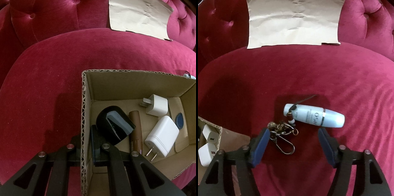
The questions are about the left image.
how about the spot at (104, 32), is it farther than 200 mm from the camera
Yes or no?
yes

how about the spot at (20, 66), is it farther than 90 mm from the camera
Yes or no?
yes

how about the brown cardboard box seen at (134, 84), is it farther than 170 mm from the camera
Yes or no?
no

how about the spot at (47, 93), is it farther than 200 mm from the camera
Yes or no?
no

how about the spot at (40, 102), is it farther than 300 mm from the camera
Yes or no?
no

